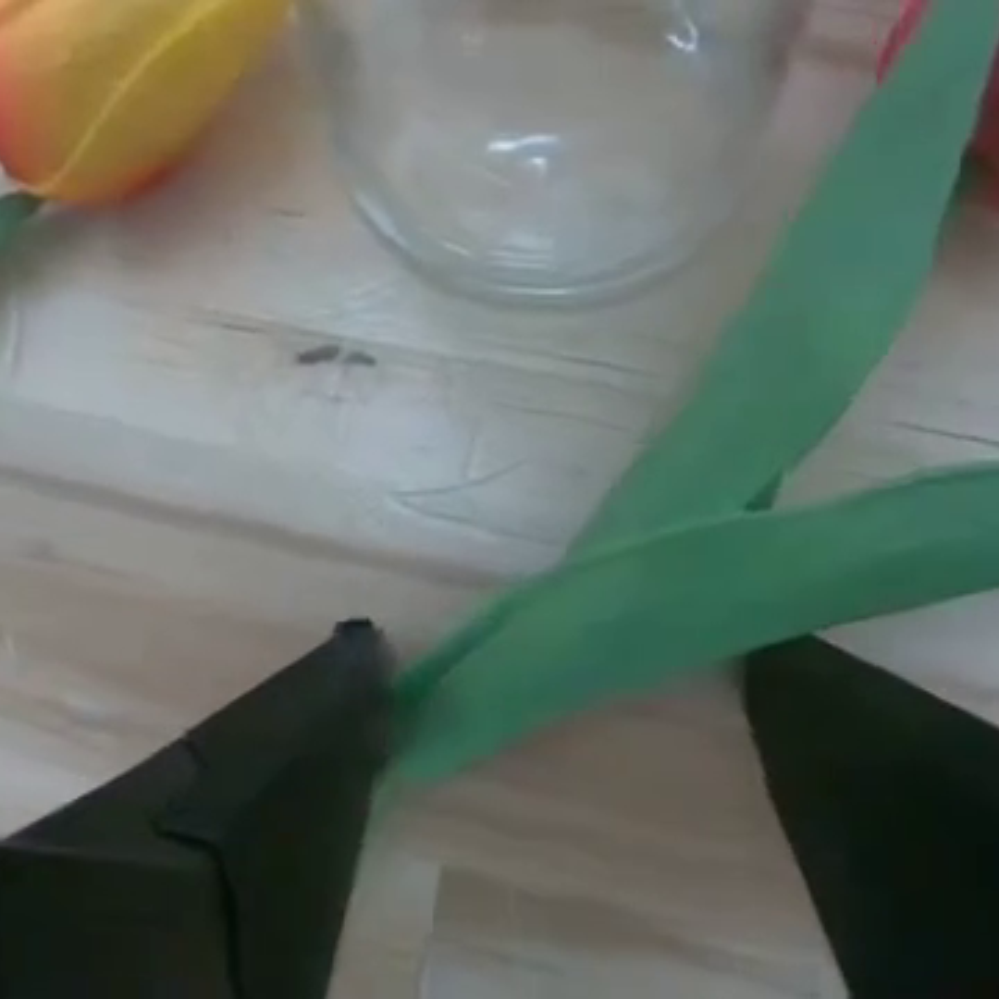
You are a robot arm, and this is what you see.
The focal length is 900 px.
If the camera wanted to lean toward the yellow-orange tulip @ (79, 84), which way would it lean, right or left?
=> left
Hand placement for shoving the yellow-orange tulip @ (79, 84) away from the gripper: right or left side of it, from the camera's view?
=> right
